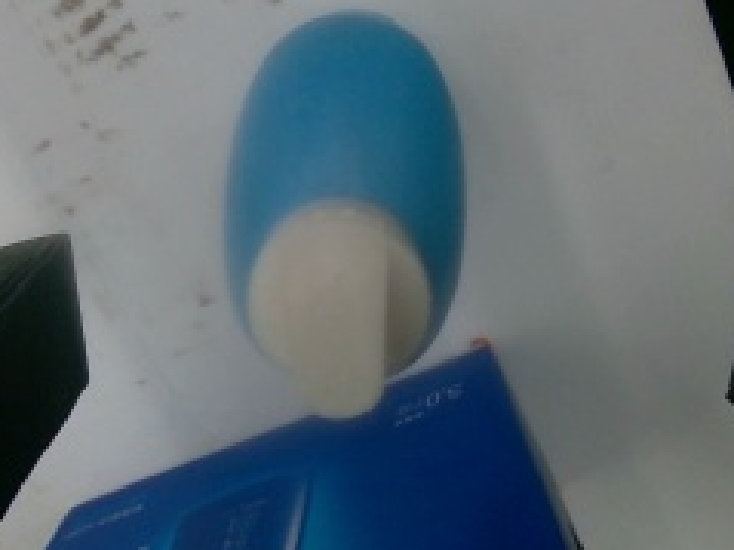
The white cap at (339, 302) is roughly 3.1 centimeters across.
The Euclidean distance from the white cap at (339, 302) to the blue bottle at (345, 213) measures 1.7 centimeters.
